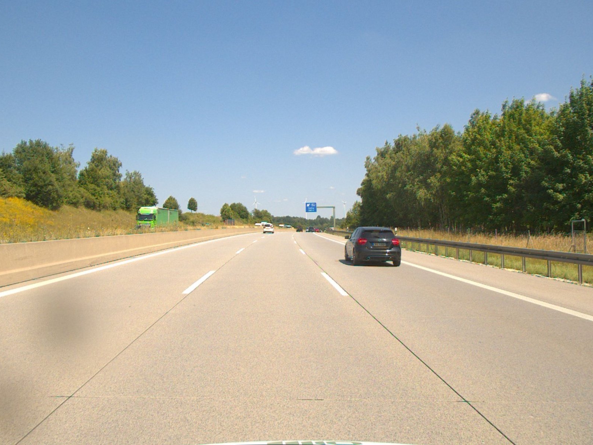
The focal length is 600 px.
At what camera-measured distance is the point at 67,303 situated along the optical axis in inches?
435

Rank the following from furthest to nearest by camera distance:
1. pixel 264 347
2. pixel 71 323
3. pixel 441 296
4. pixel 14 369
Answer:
1. pixel 441 296
2. pixel 71 323
3. pixel 264 347
4. pixel 14 369

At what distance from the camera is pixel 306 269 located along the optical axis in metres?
20.3

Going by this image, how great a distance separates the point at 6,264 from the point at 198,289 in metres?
4.50

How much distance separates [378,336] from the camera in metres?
8.28

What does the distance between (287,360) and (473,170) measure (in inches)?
2009

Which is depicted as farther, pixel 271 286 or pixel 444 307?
pixel 271 286

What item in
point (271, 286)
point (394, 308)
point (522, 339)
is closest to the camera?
point (522, 339)

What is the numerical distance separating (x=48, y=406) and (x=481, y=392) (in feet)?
12.8

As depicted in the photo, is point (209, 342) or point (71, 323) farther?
point (71, 323)

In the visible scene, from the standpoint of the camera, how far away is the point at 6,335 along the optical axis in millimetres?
7936

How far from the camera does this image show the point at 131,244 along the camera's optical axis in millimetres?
26045

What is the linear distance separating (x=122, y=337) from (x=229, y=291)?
552cm

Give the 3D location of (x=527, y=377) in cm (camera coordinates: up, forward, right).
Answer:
(-153, 625, 238)

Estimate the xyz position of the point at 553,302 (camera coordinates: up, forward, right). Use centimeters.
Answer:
(-155, 1235, 524)

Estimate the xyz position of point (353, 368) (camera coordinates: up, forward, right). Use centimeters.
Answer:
(-149, 645, 61)

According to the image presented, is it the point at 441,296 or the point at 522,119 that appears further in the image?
the point at 522,119

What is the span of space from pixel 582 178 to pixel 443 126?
34.5 meters

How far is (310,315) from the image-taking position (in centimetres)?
1012

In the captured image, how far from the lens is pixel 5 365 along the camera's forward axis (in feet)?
20.6

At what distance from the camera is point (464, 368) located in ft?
21.4

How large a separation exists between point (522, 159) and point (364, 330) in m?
44.3

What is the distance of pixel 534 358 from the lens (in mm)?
7077
